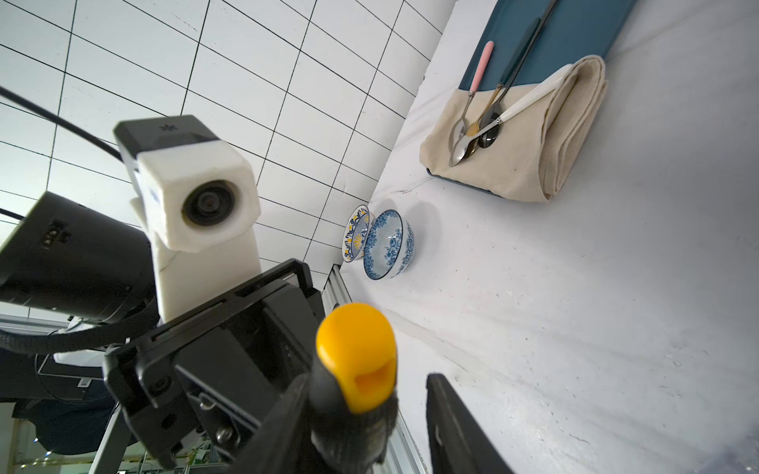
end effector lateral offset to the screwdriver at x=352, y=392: 0.5 cm to the left.
